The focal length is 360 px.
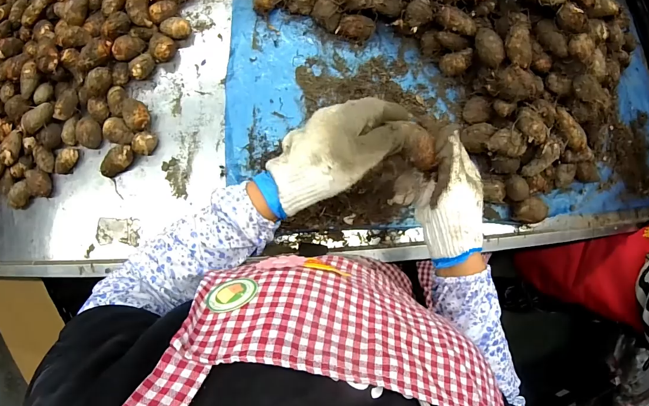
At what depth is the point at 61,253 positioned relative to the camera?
462 mm

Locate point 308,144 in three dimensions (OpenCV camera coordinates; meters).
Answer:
(-0.015, -0.052, 0.320)

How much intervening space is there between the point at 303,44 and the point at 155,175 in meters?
0.29

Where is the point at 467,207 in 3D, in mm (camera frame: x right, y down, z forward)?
(138, 4, 332)

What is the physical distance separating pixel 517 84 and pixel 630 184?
42.4 cm

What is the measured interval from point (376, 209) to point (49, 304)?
0.73 meters

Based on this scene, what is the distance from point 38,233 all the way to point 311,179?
48.8 centimetres

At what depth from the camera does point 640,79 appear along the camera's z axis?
586 mm

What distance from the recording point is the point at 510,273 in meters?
1.04

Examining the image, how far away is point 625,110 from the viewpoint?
0.58 metres

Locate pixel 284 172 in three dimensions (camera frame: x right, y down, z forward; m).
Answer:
(-0.035, -0.028, 0.323)

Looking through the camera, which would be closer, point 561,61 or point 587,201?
point 561,61

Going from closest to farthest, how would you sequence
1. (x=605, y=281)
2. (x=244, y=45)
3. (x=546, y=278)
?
1. (x=244, y=45)
2. (x=605, y=281)
3. (x=546, y=278)

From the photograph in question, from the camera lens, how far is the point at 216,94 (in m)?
0.51

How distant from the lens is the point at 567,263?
28.34 inches

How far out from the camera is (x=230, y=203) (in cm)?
32.1

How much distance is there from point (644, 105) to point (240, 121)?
2.914 feet

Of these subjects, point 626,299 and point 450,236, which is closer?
point 450,236

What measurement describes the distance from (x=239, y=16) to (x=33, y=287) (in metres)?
0.71

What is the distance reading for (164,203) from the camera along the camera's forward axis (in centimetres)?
48.6

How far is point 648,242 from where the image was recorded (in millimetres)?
509

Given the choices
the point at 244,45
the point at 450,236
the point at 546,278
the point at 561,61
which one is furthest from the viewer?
the point at 546,278
